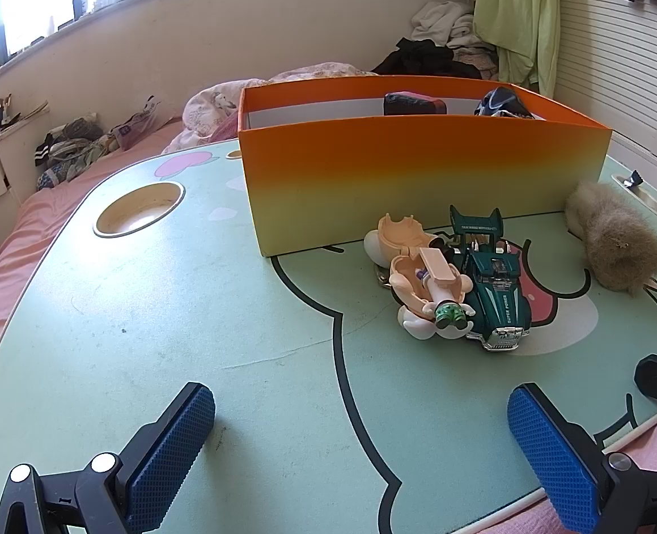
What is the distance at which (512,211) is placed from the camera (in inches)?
7.46

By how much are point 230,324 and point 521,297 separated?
0.12m

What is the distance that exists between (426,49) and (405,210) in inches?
46.50

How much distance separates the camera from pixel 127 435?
10.3cm

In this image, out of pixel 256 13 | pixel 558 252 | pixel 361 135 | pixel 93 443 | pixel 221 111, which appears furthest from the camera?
pixel 256 13

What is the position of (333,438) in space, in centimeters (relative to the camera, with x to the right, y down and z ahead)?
(0.1, 5.5, 10.3)

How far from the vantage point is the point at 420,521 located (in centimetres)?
7.8

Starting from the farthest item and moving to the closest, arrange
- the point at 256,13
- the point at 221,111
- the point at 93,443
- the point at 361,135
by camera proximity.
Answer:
1. the point at 256,13
2. the point at 221,111
3. the point at 361,135
4. the point at 93,443

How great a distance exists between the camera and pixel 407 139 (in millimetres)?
148

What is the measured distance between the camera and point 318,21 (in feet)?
3.54

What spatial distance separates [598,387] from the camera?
0.10 meters

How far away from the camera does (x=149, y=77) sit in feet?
3.47

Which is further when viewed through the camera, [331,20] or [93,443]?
[331,20]

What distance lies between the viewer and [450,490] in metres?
0.09

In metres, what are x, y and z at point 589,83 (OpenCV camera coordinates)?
(0.791, -0.594, 0.745)

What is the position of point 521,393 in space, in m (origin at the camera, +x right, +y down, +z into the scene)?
(0.061, 0.040, 0.093)

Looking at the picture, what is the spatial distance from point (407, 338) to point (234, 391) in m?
0.07

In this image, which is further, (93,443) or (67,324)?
(67,324)

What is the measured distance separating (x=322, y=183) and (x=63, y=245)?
0.672 feet

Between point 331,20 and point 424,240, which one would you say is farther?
point 331,20

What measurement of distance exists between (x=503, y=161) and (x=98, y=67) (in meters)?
1.45

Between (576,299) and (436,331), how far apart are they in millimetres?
93

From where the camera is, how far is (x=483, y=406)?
10.6 centimetres
